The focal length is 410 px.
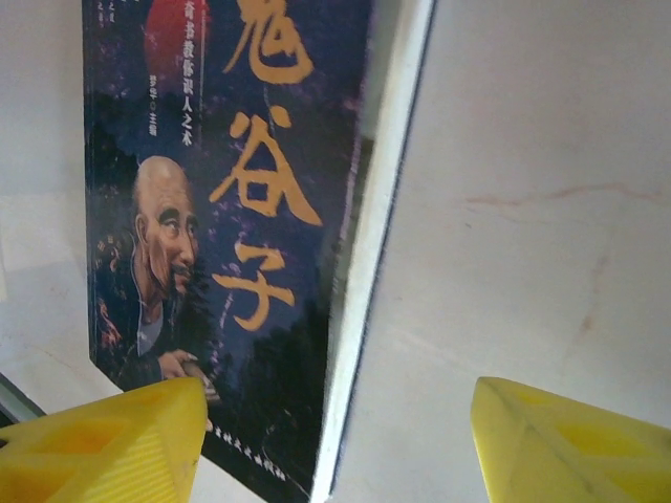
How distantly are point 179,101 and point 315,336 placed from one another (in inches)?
3.67

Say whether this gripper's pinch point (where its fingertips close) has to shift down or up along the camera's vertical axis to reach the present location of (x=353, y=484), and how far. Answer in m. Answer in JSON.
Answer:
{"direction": "down", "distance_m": 0.055}

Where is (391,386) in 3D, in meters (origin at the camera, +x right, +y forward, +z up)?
(0.020, 0.139, -0.045)

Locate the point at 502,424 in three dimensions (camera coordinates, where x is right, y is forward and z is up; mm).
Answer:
(32, 78, -33)

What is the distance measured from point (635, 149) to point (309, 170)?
0.078 metres

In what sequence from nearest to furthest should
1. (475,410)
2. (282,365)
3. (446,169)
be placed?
1. (475,410)
2. (446,169)
3. (282,365)

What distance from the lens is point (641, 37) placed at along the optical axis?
3.51 inches

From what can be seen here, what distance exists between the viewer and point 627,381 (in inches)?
4.04

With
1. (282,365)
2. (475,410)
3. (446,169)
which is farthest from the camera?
(282,365)

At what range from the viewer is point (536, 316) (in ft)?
0.364

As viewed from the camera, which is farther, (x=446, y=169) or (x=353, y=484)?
(x=353, y=484)

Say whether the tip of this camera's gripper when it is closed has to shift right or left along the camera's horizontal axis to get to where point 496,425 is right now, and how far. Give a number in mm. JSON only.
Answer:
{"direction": "right", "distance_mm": 31}

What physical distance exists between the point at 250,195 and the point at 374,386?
77mm

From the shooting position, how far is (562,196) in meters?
0.103

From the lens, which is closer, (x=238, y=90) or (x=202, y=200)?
(x=238, y=90)

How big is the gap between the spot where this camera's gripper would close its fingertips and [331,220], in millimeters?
45

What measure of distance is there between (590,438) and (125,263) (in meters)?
0.179

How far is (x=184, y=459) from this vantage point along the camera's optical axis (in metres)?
0.083

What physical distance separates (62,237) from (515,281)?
0.781 ft

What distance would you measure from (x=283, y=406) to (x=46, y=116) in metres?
0.201

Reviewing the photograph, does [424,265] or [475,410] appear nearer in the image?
[475,410]

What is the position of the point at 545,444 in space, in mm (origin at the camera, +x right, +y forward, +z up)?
(33, 63, -30)

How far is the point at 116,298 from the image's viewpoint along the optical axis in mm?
191

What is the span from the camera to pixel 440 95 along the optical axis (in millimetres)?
113

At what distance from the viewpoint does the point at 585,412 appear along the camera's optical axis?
0.240 ft

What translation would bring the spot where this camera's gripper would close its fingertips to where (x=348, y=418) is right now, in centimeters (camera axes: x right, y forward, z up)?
(0.4, 5.7, -2.8)

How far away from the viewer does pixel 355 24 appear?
0.306 ft
